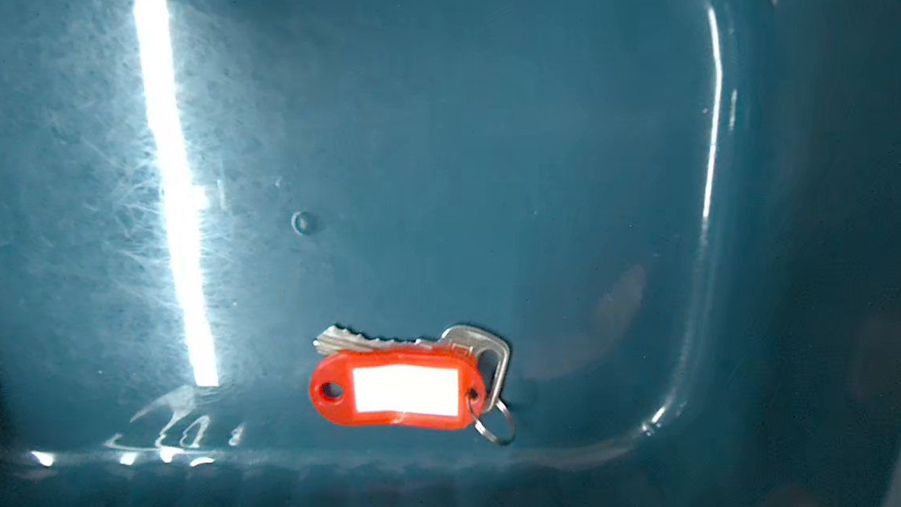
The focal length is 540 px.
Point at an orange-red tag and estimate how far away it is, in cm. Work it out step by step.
Position in the image: (409, 384)
Endpoints: (311, 382), (485, 389)
Span in pixels = sqrt((485 - 311)^2 + (389 - 382)^2) = 174 px
Physical span: about 4.9 cm
Distance from the camera = focal length * physical span / span in pixels = 540 * 4.9 / 174 = 15.2 cm
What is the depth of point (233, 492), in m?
0.153
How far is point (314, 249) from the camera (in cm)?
14.3
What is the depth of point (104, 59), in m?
0.127
